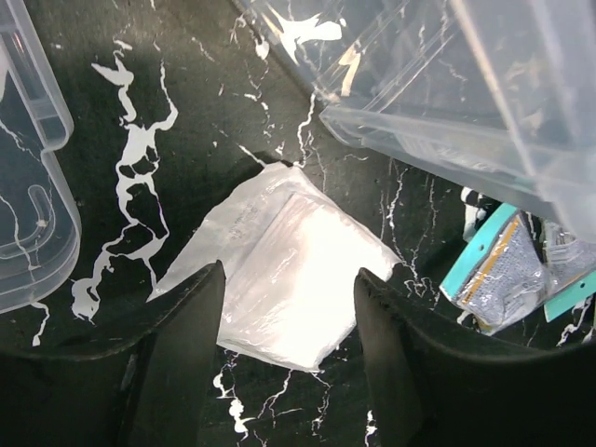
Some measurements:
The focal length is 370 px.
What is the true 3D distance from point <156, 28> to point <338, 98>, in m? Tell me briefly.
Straight-line distance, point <156, 28> to point <338, 98>: 0.080 metres.
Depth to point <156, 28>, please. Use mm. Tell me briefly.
Point <156, 28> has a depth from the camera of 132 millimetres.
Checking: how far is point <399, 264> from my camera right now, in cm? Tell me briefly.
Point <399, 264> sits 22.0 centimetres from the camera.
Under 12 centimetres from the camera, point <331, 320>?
No.
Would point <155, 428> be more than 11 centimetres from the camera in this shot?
No.
